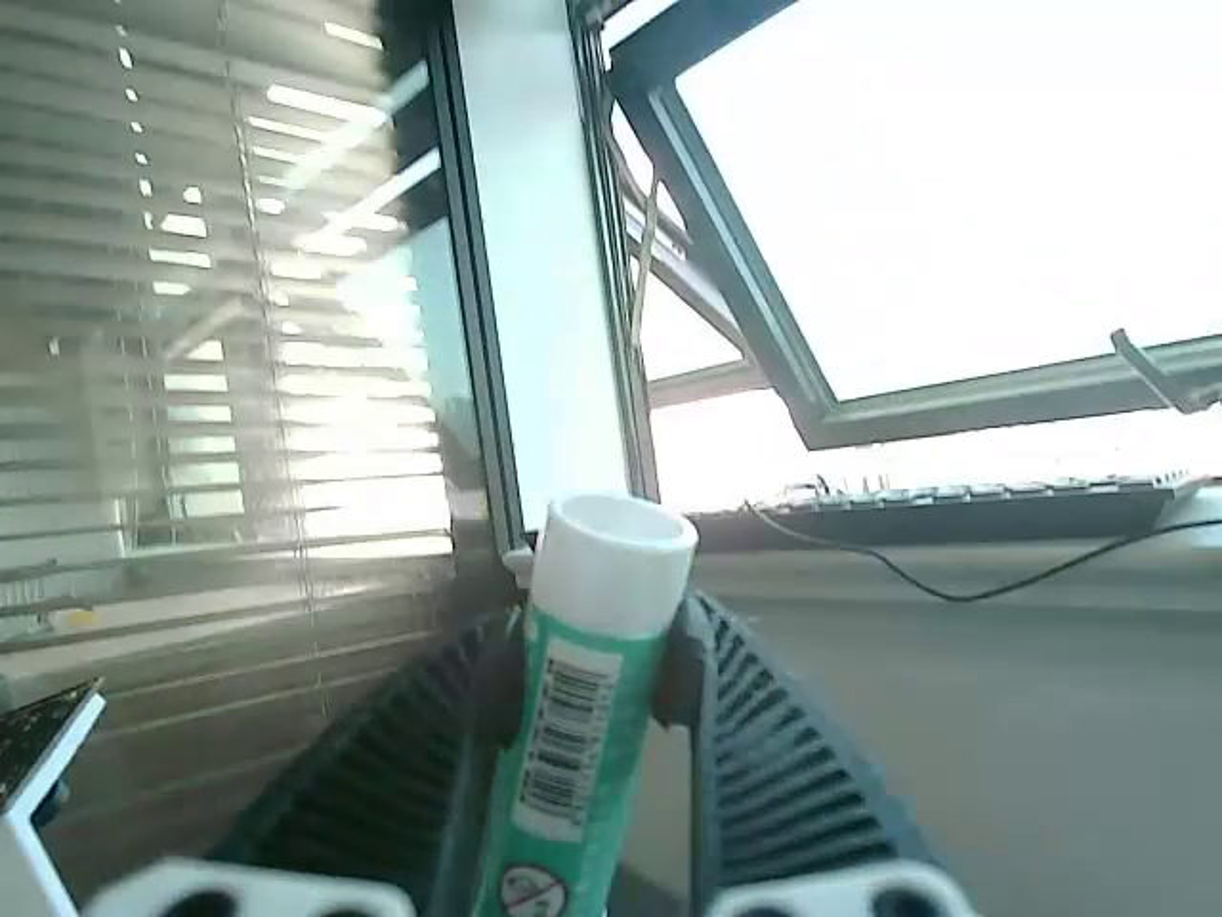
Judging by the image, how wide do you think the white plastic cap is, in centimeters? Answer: 2.1 cm.
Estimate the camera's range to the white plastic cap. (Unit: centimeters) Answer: 11.5 cm.
